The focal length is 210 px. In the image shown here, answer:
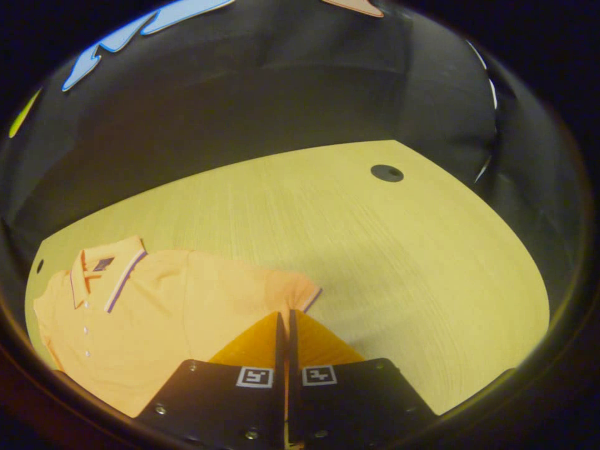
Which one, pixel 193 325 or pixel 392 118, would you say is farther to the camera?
pixel 392 118

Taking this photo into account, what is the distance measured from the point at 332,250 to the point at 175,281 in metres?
0.157

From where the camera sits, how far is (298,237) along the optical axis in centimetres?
19.5

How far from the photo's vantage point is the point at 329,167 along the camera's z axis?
29.5 centimetres

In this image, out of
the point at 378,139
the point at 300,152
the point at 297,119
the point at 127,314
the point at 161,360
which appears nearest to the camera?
the point at 161,360

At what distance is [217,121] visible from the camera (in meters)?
0.258

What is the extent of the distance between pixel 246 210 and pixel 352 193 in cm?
13.1

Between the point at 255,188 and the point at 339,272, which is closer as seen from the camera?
the point at 339,272

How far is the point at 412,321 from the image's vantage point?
0.122 meters

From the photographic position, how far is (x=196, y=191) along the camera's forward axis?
0.892 ft

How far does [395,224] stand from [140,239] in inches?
12.51

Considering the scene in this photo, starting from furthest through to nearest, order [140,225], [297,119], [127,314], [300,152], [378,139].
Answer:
[378,139]
[300,152]
[297,119]
[140,225]
[127,314]

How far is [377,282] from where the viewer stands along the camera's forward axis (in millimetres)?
152

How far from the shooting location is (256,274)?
0.545ft

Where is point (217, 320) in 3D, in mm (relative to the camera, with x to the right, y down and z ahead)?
(-65, 88, 135)

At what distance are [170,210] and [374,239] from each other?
267 mm

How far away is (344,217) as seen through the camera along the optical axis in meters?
0.212

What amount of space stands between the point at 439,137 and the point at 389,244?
1.214 feet

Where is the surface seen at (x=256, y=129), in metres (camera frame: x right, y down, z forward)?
(-0.069, -0.183, 0.294)

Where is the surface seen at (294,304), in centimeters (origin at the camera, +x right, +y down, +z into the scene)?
(-0.3, 6.9, 14.4)

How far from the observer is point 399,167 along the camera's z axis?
0.290m

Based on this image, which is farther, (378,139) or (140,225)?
(378,139)

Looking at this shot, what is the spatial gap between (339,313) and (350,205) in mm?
138
